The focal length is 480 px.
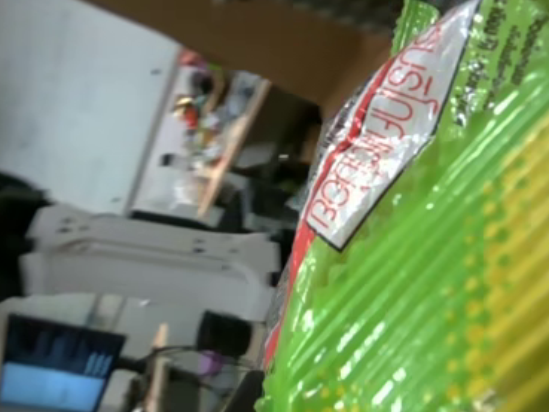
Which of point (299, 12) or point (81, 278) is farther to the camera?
point (299, 12)

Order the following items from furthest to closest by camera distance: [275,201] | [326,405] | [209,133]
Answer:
1. [275,201]
2. [209,133]
3. [326,405]

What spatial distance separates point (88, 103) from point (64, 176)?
19.09 inches

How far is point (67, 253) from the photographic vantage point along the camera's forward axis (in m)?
0.364

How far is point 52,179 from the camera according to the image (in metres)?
2.677

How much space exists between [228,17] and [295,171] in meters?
1.729

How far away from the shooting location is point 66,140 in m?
2.534

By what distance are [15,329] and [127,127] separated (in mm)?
1276

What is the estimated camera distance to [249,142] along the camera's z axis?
2308mm

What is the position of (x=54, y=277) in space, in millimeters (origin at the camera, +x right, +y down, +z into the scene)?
(-165, 54, 365)

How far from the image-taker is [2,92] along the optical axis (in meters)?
2.347

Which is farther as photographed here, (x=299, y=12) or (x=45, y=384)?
(x=45, y=384)

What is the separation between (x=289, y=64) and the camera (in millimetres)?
857

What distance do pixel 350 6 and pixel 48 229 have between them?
31.7 centimetres

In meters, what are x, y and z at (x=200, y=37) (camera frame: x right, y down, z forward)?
(-0.123, -0.280, 0.813)

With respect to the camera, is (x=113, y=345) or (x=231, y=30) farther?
(x=113, y=345)

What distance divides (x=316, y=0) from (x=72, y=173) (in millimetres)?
2506

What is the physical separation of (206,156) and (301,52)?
4.767 ft

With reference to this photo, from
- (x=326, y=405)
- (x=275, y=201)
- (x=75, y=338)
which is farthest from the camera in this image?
(x=275, y=201)

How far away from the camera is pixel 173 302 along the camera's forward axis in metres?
0.390

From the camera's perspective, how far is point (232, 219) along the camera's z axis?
2505 millimetres

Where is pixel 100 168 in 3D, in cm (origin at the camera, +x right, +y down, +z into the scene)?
(-94.6, -20.1, 266.0)

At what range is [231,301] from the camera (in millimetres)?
393
